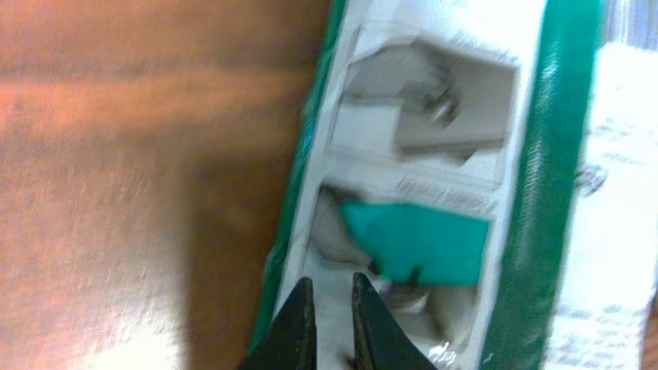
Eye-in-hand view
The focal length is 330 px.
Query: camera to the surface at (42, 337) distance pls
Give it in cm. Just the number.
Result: 9.3
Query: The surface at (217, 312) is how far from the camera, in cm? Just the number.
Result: 10.2
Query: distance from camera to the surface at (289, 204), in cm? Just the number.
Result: 10.3
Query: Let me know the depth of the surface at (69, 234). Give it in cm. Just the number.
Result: 9.5
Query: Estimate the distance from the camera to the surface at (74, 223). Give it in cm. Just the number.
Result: 9.5
